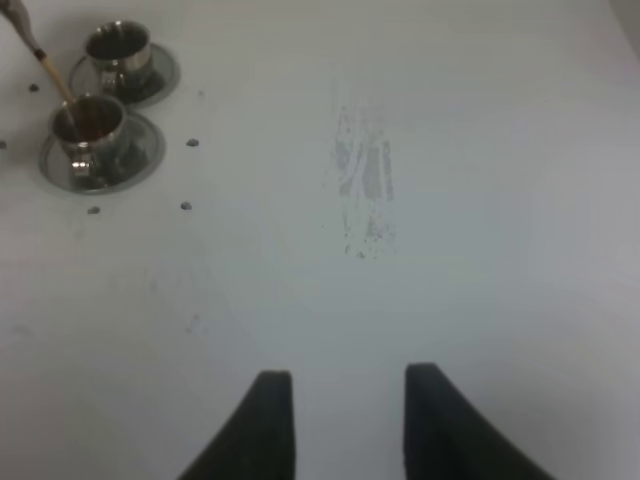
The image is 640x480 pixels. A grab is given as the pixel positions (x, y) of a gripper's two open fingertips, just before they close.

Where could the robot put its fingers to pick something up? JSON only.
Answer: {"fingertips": [[38, 151], [146, 145]]}

